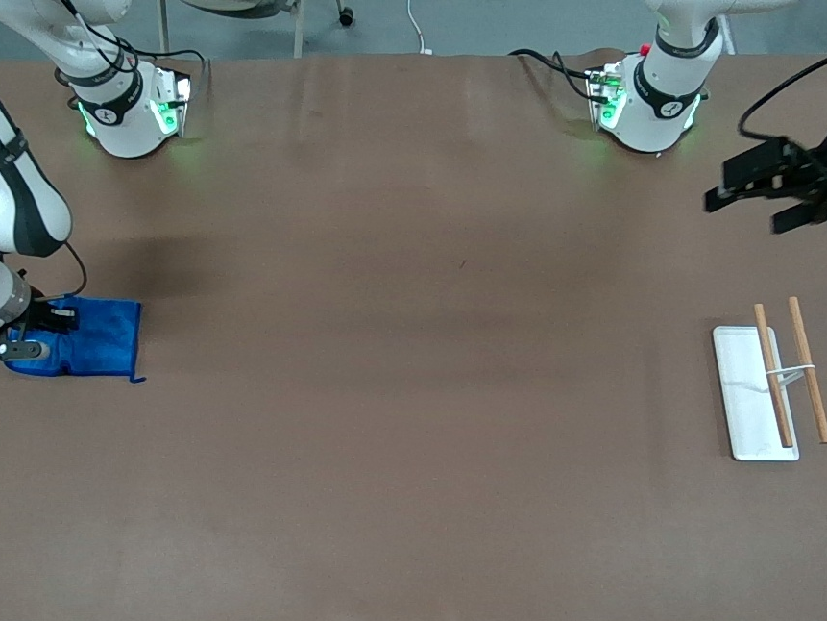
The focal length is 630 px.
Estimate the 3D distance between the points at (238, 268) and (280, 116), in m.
0.369
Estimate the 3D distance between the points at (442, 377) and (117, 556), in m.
0.621
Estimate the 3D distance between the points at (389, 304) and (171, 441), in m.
0.461
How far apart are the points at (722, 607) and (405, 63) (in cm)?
119.6
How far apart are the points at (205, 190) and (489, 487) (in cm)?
80.3
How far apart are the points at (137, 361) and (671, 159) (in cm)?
112.7
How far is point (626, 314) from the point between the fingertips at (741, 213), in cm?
51.9
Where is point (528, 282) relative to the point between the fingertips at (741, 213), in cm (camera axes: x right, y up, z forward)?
-9.9, -1.6, 53.4
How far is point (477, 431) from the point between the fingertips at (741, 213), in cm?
55.9
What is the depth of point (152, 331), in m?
1.168
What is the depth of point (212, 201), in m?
1.262
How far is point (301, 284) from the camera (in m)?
1.195
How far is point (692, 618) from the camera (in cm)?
97.7
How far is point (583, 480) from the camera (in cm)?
105.5
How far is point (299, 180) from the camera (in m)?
1.276
